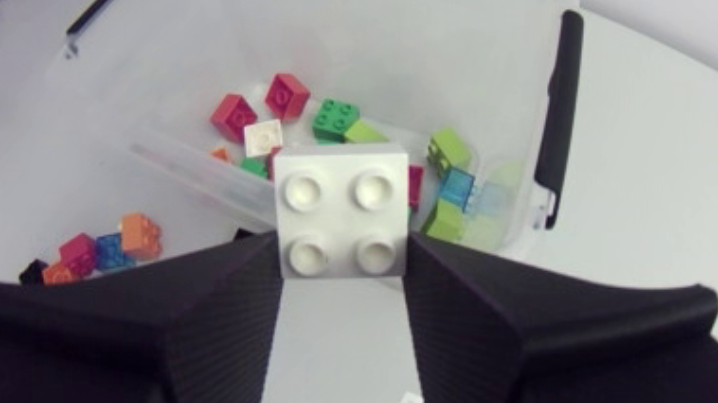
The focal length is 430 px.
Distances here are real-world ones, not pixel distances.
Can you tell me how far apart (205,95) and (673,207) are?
0.436 meters

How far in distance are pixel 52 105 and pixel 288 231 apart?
0.501m

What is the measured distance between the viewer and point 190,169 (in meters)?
0.177

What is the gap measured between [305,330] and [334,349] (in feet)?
0.084

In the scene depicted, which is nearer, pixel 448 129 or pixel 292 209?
pixel 292 209

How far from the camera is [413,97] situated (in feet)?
1.109

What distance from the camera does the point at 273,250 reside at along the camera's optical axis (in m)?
0.094

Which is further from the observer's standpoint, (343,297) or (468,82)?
(343,297)

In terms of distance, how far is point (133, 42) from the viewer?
0.256m

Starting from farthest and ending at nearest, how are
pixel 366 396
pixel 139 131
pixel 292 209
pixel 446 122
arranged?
pixel 446 122 → pixel 366 396 → pixel 139 131 → pixel 292 209

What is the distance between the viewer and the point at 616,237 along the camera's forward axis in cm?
31.8

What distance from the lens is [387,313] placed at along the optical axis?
313 mm

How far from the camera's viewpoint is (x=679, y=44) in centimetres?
40.1

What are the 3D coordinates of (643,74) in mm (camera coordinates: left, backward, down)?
(-313, -382, -124)

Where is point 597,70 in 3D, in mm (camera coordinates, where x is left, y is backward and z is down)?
(-253, -389, -128)

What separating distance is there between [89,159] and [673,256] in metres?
0.568

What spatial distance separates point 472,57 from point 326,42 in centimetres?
12.0

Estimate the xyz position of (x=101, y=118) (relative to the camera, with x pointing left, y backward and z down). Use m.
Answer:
(0.131, -0.188, -0.038)

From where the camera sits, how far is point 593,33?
41.2 cm

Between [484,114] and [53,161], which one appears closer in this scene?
[484,114]

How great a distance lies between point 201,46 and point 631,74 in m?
0.431

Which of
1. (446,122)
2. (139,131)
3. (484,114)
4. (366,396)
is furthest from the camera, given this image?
(446,122)

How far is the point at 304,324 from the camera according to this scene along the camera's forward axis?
314mm
